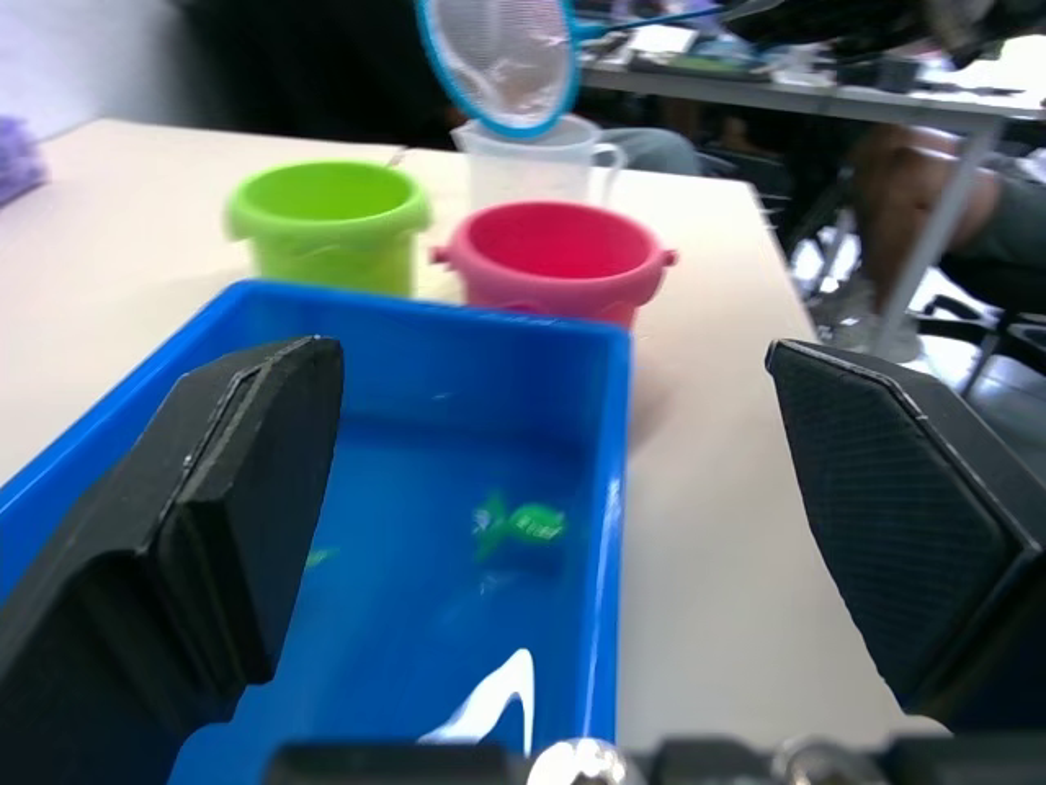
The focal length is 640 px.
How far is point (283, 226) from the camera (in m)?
0.33
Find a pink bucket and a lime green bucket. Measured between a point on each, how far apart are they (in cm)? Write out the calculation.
Pink bucket: pixel (535, 257), depth ≈ 39.3 cm
Lime green bucket: pixel (344, 241), depth ≈ 34.2 cm
Difference across the image ≈ 10.3 cm
Depth difference = 39.3 - 34.2 = 5.1 cm
Total distance = sqrt(difference across the image^2 + depth difference^2) = sqrt(10.3^2 + 5.1^2) = 11.5 cm
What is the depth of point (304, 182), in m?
0.41
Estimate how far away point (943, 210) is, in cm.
111.1
